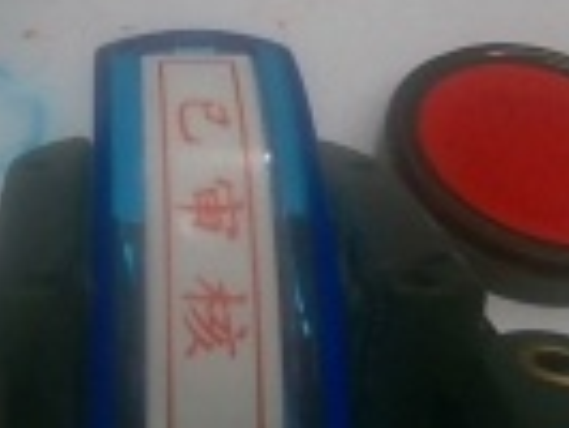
Operator: Which of the surface at (x=400, y=258) and the surface at (x=327, y=44) is at the front, depth-wise?
Robot: surface at (x=400, y=258)
Operator: How far is the surface at (x=147, y=14) from me, looking through this camera in inches?
Robot: 9.8
Operator: Compute the depth of the blue stamp seen at (x=216, y=323) in camera coordinates. Report lengths in inches.
Robot: 3.3
Operator: dist the surface at (x=554, y=74) to the blue stamp seen at (x=216, y=323) in inches?
Robot: 7.0
